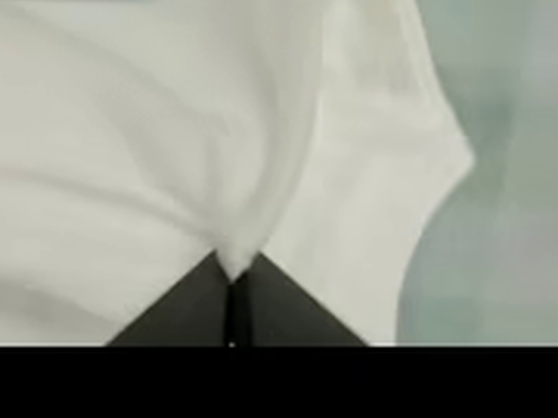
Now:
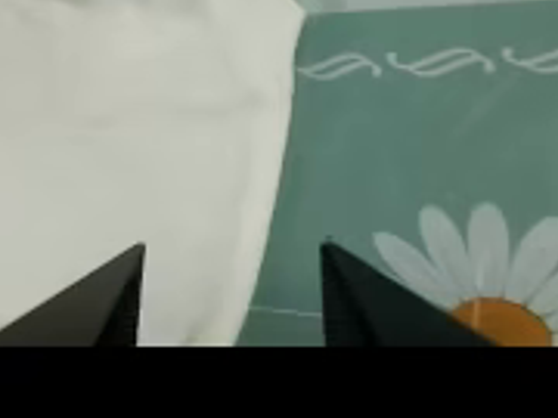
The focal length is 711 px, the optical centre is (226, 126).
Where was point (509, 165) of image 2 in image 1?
out of view
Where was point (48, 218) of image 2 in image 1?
out of view
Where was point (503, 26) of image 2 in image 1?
out of view
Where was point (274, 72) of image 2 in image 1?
out of view
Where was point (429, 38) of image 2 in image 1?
out of view
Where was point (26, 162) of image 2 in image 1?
out of view
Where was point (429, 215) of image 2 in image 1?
out of view
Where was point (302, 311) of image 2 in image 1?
out of view
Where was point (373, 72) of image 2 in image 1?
out of view
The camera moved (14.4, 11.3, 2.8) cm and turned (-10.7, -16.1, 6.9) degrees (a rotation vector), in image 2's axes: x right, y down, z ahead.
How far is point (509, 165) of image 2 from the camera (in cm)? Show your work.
In image 1: out of view, so can't triangulate
Estimated depth ≈ 24.0 cm
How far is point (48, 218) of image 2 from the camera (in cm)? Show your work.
In image 1: out of view, so can't triangulate
Estimated depth ≈ 34.3 cm
